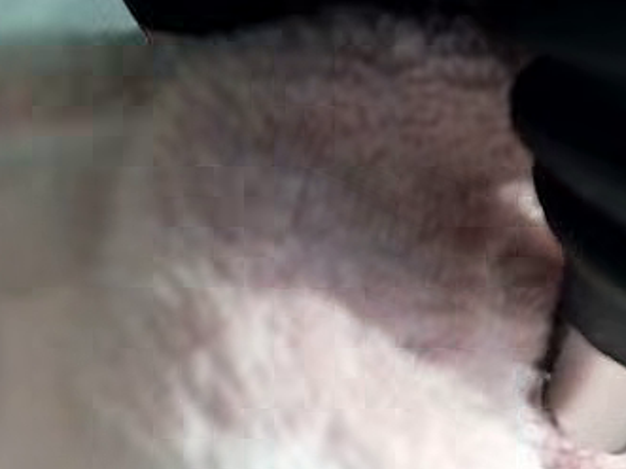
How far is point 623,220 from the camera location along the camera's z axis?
0.07 meters

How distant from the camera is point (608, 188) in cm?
6.7

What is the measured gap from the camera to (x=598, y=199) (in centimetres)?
7.0

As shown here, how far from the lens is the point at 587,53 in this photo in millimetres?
60
